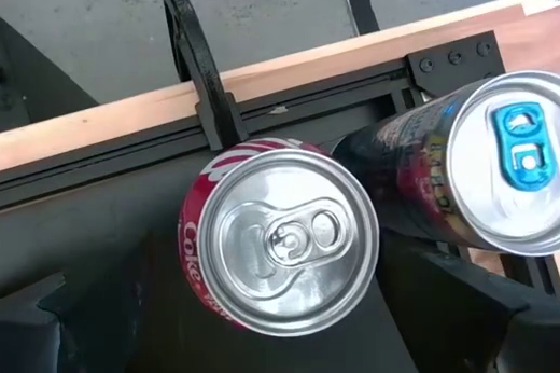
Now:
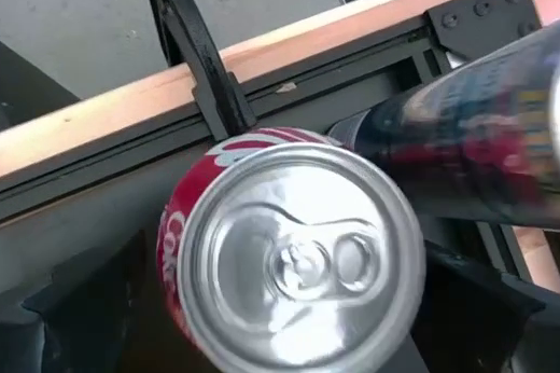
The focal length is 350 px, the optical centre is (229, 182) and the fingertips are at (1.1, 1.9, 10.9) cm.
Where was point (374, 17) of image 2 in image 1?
[362, 56]
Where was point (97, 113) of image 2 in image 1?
[109, 117]
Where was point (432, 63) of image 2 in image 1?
[408, 100]
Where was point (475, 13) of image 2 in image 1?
[449, 61]
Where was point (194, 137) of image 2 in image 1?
[194, 145]
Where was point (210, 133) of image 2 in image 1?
[208, 143]
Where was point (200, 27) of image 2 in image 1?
[206, 55]
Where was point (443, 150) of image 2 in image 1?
[385, 174]
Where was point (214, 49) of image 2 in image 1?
[216, 73]
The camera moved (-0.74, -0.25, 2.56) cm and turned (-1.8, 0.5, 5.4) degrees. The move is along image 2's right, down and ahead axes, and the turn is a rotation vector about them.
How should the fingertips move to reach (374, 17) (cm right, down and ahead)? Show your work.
Same point in image 1: (362, 56)
Lens distortion: small
With the camera's turn undone = (362, 56) rotated by (1.8, -0.5, -5.4) degrees = (347, 32)
Disparity in x = 347 - 374 = -27 px
Pixels from centre = 347 - 229 = 118 px
Depth = (focal length * move right - pixels from centre * move ahead) / disparity = (350 * (-0.74) - 118 * 2.56) / (-27) = (-259 - 302.08) / (-27) = -561.08 / (-27) = 20.8 cm
Right of the camera = (x - centre x) * depth / focal length = (374 - 229) * 20.8 / 350 = 8.6 cm
Down from the camera = (y - centre y) * depth / focal length = (17 - 182) * 20.8 / 350 = -9.8 cm
Offset = (right, down, depth) - fingertips = (8.6, -9.8, 20.8) - (1.1, 1.9, 10.9) = (7.5, -11.7, 9.9) cm
Is that point where the fingertips would close? no
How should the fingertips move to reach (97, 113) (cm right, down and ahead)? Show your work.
Same point in image 1: (109, 117)
Lens distortion: small
With the camera's turn undone = (109, 117) rotated by (1.8, -0.5, -5.4) degrees = (99, 117)
Disparity in y = 117 - 113 = 4 px, too small to triangulate
Estimated depth ≈ 18.9 cm
Right of the camera = (x - centre x) * depth / focal length = (97 - 229) * 18.9 / 350 = -7.1 cm
Down from the camera = (y - centre y) * depth / focal length = (113 - 182) * 18.9 / 350 = -3.7 cm
Offset = (right, down, depth) - fingertips = (-7.1, -3.7, 18.9) - (1.1, 1.9, 10.9) = (-8.2, -5.6, 8.0) cm
Is that point where the fingertips would close? no
